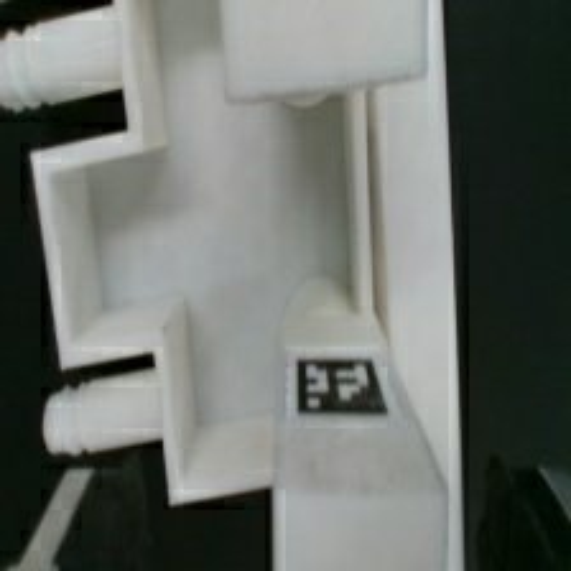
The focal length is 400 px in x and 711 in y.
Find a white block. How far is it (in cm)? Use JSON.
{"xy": [276, 49], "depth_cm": 6.1}
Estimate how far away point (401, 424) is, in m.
0.088
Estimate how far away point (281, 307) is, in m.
0.157
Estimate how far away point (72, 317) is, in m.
0.134
